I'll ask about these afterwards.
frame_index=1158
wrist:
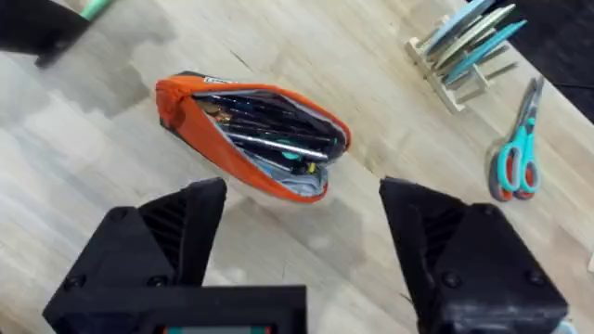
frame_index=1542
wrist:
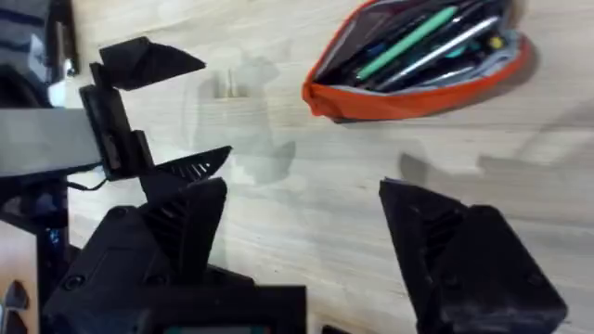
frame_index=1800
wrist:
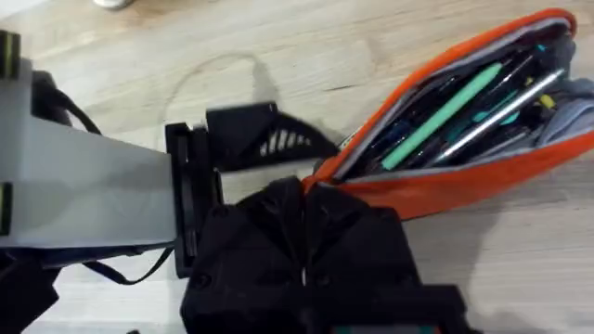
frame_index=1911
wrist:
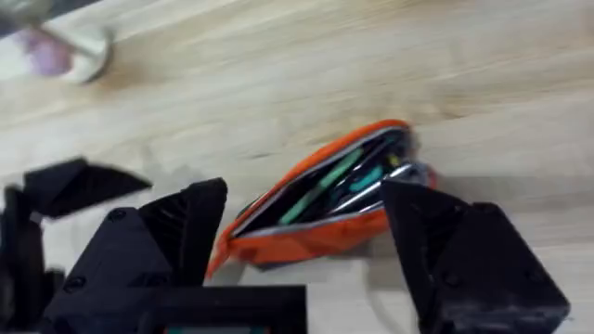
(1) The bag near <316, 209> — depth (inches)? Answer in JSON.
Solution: {"value_in": 13.6}
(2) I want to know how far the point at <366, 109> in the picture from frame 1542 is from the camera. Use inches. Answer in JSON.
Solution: {"value_in": 14.2}
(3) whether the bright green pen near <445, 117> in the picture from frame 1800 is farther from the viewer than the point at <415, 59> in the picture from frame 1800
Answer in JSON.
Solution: {"value": false}
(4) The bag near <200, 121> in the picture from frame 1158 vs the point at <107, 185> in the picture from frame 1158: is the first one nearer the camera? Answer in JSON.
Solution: {"value": true}
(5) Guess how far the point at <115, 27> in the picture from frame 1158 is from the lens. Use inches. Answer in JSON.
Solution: {"value_in": 16.5}
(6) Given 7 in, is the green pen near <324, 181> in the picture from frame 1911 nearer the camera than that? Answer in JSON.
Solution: {"value": false}
